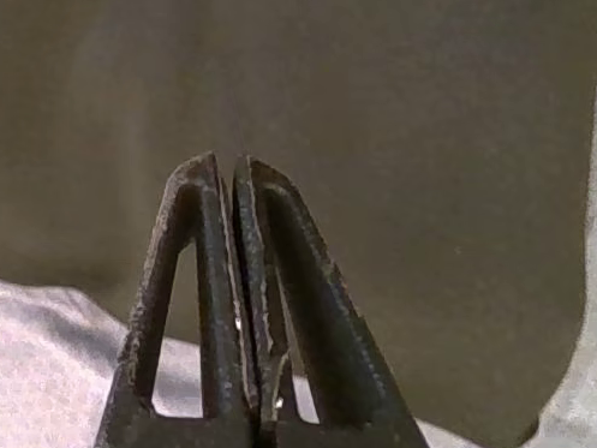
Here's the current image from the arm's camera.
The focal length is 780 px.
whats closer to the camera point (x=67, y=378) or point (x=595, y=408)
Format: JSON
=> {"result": "point (x=595, y=408)"}
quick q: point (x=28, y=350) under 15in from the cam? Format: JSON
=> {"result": true}
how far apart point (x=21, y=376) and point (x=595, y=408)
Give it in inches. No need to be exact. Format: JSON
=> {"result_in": 8}
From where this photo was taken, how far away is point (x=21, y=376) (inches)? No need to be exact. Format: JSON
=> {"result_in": 12}
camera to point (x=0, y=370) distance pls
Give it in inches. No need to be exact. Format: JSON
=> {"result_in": 12}
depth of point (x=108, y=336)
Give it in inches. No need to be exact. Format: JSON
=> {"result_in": 11}
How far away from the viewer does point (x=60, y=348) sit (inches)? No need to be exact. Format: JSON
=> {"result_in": 11}
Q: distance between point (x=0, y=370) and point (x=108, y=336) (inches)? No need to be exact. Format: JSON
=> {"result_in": 2}
